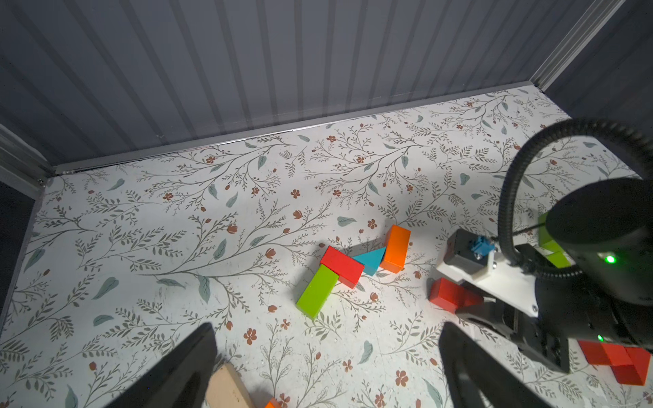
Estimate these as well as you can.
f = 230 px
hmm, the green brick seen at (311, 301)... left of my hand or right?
Should be left.
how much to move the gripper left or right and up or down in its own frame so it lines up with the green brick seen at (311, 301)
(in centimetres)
It's 1.9 centimetres left and 15.0 centimetres down.
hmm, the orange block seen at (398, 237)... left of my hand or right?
Should be right.
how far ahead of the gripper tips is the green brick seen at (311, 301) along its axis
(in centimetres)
Approximately 14.8 centimetres.
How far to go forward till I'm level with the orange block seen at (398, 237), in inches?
About 8.9 inches.
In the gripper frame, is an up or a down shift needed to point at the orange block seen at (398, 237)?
The gripper should go down.
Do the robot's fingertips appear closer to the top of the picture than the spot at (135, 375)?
Yes.
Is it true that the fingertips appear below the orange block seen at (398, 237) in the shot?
Yes.
